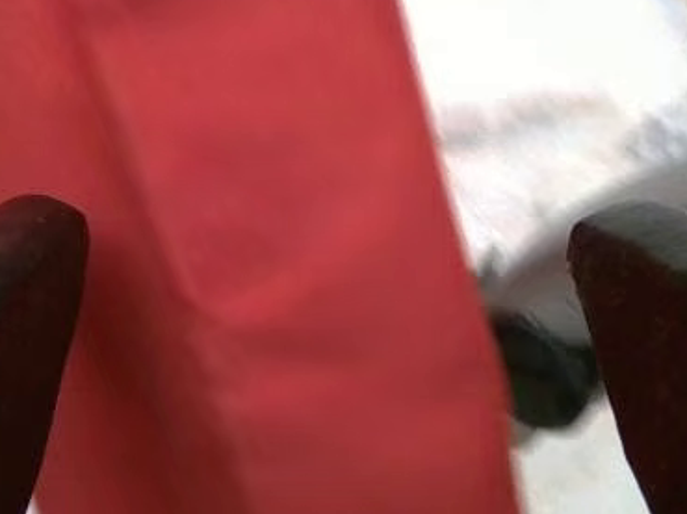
What depth does the camera see point (77, 240) at? Use a full sentence. -> Point (77, 240) has a depth from the camera of 9.2 cm.
Figure out whether point (325, 89) or point (585, 125) is nearer the camera. Use a full sentence. -> Of point (585, 125) and point (325, 89), the one in front from the camera's view is point (325, 89).
Guess how far point (51, 396) is from the lens. Use a full sentence. -> In camera coordinates, point (51, 396) has a depth of 8.8 cm.
